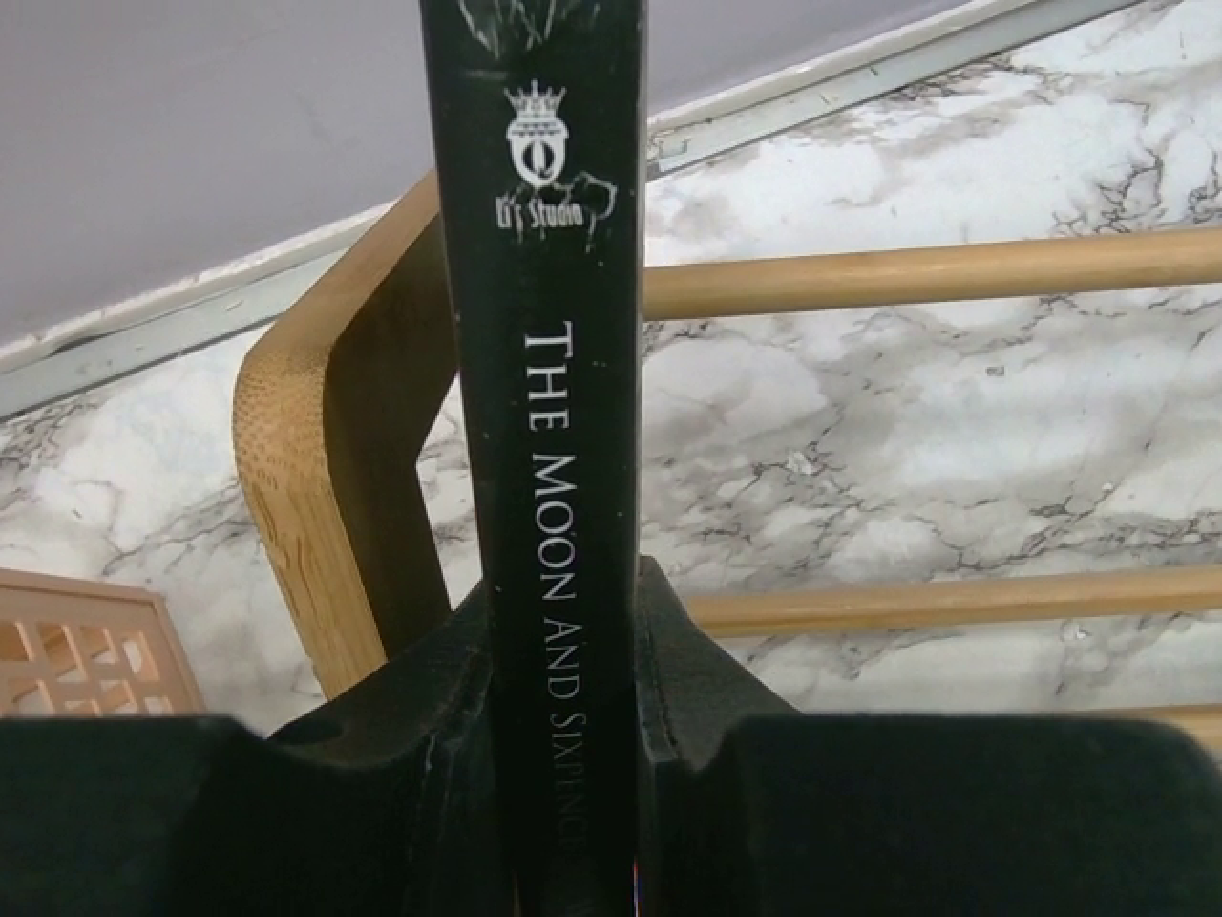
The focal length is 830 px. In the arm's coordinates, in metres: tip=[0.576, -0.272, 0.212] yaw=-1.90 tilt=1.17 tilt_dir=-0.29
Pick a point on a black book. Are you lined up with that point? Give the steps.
Black book: pixel (535, 62)
Where the gripper would land if it went straight down: (578, 572)
Gap right in the picture ~ 0.008 m (as if seen from straight overhead; perspective puts the point's pixel left of the landing spot)
Gap up in the picture ~ 0.020 m
Picture right, in the arm's axes = (cos(yaw), sin(yaw)) = (cos(-1.90), sin(-1.90)) = (-0.323, -0.946)
Picture up, in the arm's axes = (-sin(yaw), cos(yaw)) = (0.946, -0.323)
Move = gap right * picture right + gap up * picture up = 0.008 * (-0.323, -0.946) + 0.020 * (0.946, -0.323) = (0.016, -0.014) m
Goal = tip + move = (0.576, -0.272) + (0.016, -0.014) = (0.592, -0.286) m
Distance to move = sqrt(0.016**2 + (-0.014)**2) = 0.021 m
Lined up (within 0.02 m)? 0.021 >= 0.02, so no
